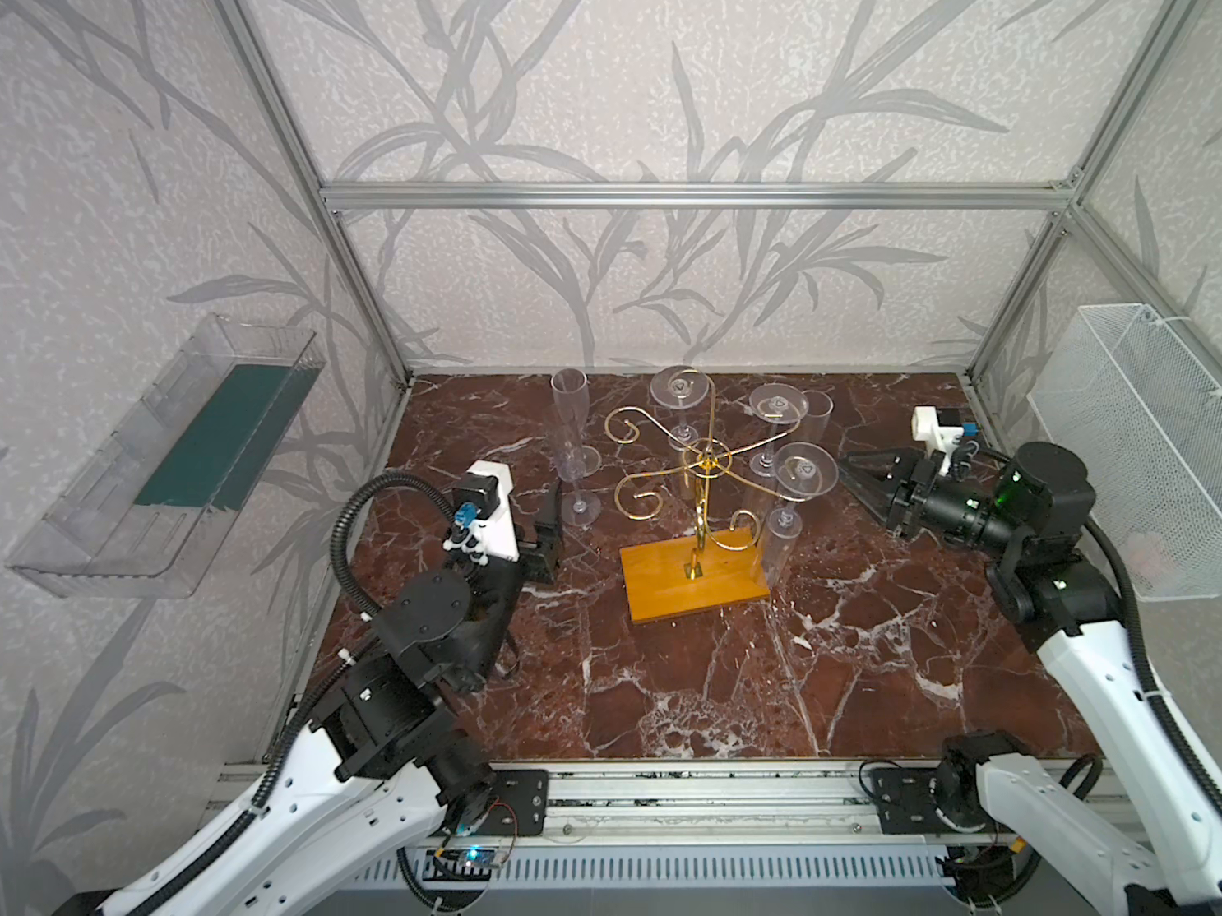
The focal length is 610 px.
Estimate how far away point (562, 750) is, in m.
0.794
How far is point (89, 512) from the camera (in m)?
0.601
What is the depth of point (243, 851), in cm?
42.9
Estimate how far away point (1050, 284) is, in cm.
105.9
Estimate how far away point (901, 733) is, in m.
0.810
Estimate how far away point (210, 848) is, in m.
0.430
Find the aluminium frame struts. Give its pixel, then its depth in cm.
(340, 198), 96.0 cm
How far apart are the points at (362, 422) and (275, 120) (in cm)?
51.2
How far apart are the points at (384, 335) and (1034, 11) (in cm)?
115.6
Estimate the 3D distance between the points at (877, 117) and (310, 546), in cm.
110.6
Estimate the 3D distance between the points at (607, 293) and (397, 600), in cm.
79.1
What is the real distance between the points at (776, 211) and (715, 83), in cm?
23.2
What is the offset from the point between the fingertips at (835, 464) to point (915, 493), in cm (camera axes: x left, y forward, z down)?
-5.2, -8.8, 2.3
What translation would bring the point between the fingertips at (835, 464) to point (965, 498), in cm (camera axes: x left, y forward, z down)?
-10.7, -7.6, 2.9
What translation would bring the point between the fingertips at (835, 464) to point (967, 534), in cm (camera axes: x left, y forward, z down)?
-10.7, -7.9, 6.4
